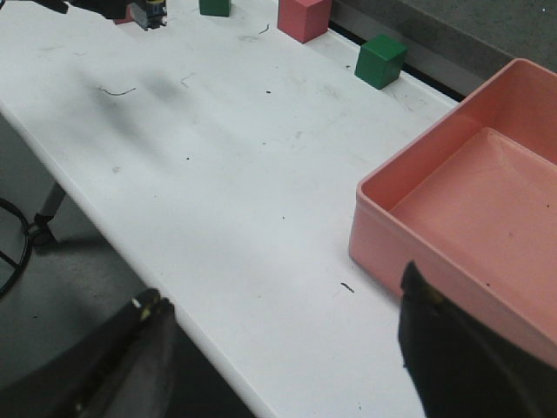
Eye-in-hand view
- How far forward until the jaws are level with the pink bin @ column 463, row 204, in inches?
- 14.3 inches
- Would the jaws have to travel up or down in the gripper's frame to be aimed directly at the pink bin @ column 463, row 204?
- down
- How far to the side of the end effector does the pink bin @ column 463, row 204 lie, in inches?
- right 8.2 inches
